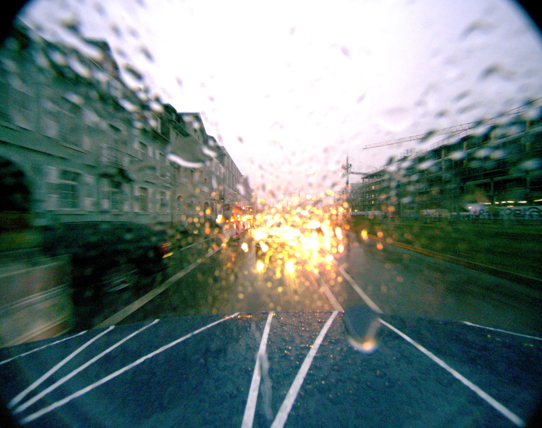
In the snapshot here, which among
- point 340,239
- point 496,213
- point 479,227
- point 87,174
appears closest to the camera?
point 87,174

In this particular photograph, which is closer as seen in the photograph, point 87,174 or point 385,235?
point 87,174

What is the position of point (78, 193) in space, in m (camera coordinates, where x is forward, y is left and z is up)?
(10.02, 10.18, 1.18)

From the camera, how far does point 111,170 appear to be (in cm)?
1104

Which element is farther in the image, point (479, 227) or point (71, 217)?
point (479, 227)

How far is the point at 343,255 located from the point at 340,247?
183 cm

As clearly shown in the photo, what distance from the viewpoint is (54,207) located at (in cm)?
874

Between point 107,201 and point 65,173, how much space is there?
252 cm

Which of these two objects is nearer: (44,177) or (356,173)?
(44,177)

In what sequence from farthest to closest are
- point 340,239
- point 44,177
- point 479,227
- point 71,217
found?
point 479,227
point 340,239
point 71,217
point 44,177

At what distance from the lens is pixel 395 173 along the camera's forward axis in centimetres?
6949

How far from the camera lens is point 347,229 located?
66.3 ft

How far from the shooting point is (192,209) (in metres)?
25.3

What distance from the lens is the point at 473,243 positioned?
38.2 feet

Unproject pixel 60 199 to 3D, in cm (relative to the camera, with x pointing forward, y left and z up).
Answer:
(904, 1006, 81)

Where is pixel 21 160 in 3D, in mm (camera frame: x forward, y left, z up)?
(7603, 10010, 2224)

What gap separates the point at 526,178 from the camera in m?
32.9

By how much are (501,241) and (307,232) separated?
13501 mm

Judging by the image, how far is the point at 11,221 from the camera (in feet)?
24.4

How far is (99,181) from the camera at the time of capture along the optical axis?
36.5ft

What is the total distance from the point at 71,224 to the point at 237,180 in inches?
2051

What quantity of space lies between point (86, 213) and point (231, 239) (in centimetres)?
783

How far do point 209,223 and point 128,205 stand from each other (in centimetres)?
1874
